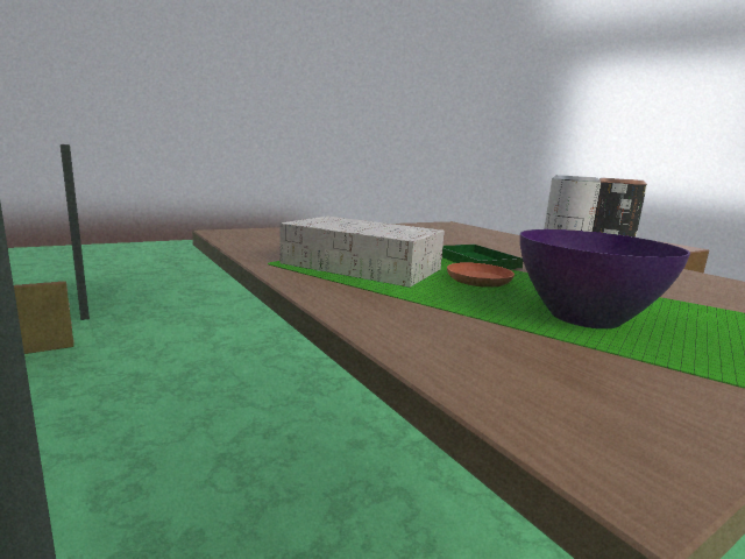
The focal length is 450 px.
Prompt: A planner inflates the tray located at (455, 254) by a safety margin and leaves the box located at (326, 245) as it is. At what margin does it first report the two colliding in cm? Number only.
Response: 4.9

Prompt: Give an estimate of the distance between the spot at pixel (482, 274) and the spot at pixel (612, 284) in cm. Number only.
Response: 22.2

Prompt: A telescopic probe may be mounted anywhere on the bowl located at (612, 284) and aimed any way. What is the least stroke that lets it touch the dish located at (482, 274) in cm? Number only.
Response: 5.4

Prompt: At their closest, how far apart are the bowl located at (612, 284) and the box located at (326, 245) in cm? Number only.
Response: 11.4

